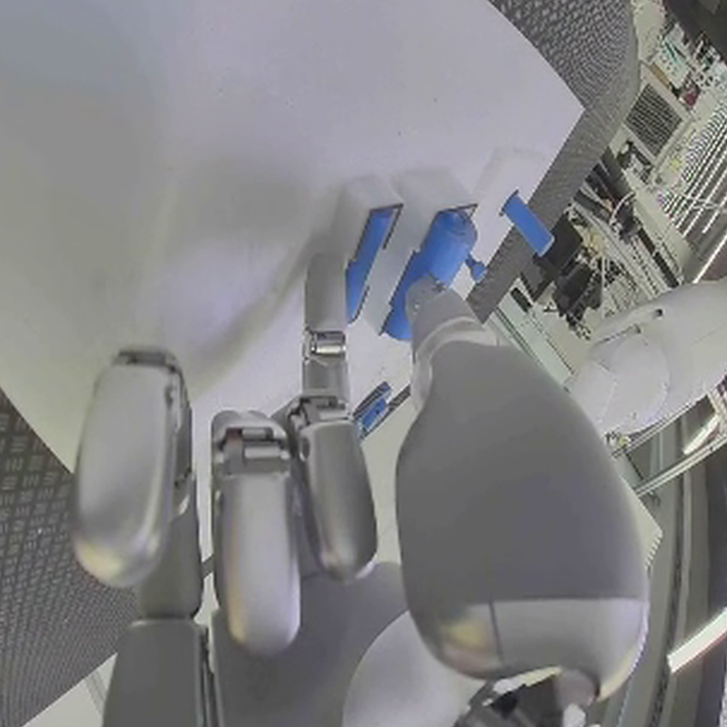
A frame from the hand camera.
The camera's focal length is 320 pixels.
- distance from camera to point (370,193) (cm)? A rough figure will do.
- The depth is 11 centimeters.
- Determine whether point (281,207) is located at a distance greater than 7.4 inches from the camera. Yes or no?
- no
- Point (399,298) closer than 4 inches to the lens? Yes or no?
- no
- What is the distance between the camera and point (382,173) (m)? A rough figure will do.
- I'd say 0.11 meters.
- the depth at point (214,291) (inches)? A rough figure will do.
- About 4 inches.
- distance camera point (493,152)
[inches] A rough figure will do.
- Estimated at 6 inches.
